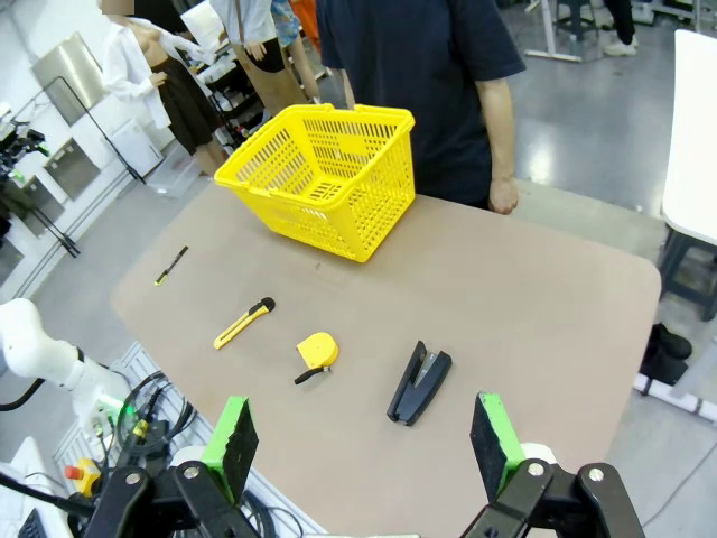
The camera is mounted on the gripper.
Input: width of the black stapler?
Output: 5.1 cm
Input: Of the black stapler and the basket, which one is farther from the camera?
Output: the basket
